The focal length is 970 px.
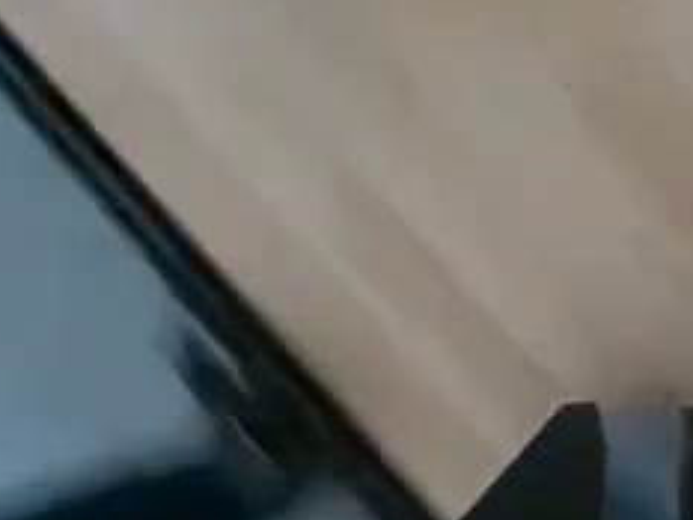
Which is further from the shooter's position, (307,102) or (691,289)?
(307,102)

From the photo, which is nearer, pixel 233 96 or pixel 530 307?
pixel 530 307

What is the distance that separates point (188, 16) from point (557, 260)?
0.218 meters

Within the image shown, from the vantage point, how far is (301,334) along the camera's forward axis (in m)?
0.493

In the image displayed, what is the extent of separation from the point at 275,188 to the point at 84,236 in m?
0.124

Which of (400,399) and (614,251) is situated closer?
(614,251)

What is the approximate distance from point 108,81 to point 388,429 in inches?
8.93

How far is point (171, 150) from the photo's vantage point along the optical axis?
0.515 m

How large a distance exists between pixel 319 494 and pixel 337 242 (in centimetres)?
12.0

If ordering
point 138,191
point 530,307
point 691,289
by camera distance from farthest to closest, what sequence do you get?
point 138,191, point 530,307, point 691,289

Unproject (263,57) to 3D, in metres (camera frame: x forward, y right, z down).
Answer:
(0.477, -0.036, -0.095)

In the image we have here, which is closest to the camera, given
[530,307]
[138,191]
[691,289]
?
[691,289]

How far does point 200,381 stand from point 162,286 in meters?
0.061

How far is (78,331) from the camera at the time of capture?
567 millimetres

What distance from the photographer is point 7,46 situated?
22.15 inches

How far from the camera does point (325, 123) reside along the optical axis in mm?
465

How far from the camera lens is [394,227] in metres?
0.455

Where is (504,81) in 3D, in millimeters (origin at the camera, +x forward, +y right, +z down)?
(415, 69, -77)

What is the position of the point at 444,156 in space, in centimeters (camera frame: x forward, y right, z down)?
(43.5, 4.5, -4.7)

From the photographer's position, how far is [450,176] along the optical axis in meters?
0.435

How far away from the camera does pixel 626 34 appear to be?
15.07 inches

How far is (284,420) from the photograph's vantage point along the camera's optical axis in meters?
0.474

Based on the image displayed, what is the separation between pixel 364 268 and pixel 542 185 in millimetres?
100
